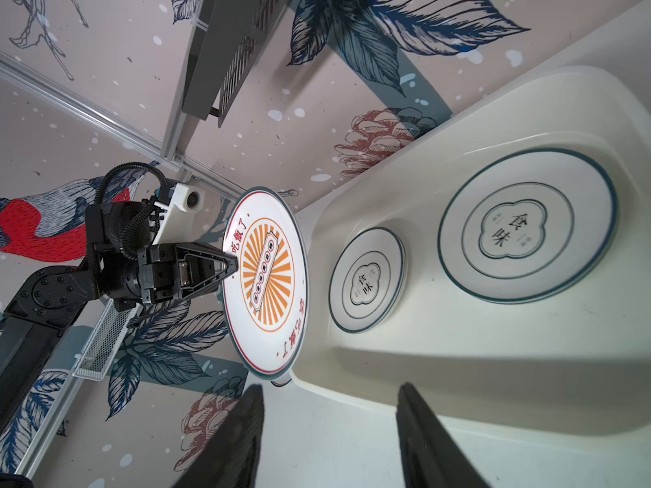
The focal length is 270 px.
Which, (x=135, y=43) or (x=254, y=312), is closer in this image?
(x=254, y=312)

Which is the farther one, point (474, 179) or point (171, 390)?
point (171, 390)

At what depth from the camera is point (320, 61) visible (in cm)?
49.2

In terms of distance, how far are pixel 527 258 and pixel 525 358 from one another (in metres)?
0.096

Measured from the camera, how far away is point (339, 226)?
0.576 m

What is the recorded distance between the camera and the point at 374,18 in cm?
41.4

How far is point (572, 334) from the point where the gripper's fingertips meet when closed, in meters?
0.275

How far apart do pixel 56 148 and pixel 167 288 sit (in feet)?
2.069

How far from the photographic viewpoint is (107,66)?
0.601 m

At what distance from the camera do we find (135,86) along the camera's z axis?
630 mm

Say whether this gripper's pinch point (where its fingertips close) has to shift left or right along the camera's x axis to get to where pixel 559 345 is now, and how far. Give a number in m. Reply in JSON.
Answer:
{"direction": "right", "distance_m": 0.218}

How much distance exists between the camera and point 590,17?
13.55 inches

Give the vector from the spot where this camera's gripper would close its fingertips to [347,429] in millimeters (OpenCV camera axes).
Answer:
(33, 214, 324)

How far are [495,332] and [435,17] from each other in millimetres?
413

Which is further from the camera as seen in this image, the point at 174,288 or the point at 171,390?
the point at 171,390

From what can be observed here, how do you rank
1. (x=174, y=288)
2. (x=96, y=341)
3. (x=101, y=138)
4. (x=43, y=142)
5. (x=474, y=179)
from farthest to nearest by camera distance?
(x=101, y=138) > (x=43, y=142) > (x=96, y=341) > (x=474, y=179) > (x=174, y=288)

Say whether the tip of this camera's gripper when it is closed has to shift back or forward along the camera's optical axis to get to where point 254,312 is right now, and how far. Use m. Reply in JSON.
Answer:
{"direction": "forward", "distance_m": 0.211}

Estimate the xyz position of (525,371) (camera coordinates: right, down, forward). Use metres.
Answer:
(0.197, 0.117, 0.267)

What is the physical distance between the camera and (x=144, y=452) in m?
0.663

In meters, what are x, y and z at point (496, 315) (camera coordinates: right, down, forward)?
(0.194, 0.076, 0.307)

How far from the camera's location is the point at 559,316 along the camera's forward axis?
10.29 inches

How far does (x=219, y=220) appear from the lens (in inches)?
34.27

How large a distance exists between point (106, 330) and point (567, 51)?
96.4 centimetres

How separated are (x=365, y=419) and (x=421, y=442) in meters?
0.383

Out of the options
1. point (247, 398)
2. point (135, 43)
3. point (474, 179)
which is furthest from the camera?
point (135, 43)

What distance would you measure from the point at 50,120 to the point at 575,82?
1.011m

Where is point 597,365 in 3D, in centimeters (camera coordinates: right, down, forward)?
(22.9, 9.6, 22.8)
